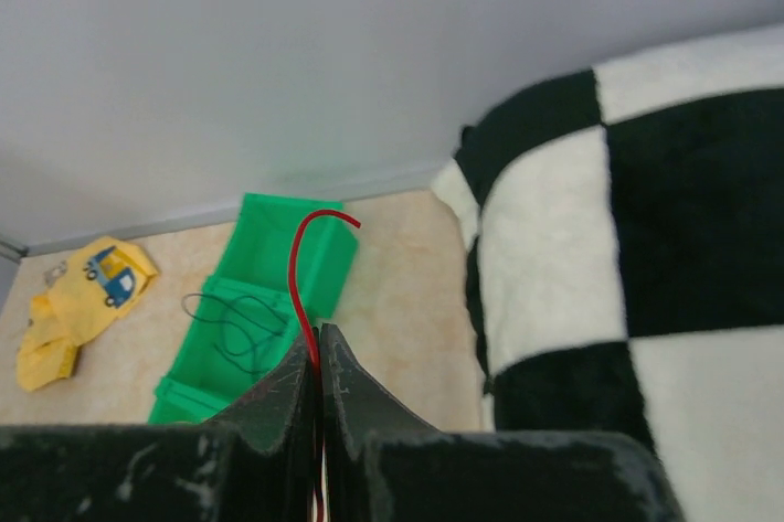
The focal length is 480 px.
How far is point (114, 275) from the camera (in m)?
0.719
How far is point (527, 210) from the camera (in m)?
0.321
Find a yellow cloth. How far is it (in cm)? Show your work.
Pixel: (101, 280)
Edges: (16, 370), (132, 244)
Span in the image = √((132 - 16)² + (370 - 244)²) = 171 px
Physical span ≈ 25.1 cm
Distance = focal length · physical span / span in the image = 480 · 25.1 / 171 = 70.5 cm
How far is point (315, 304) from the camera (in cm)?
51.1
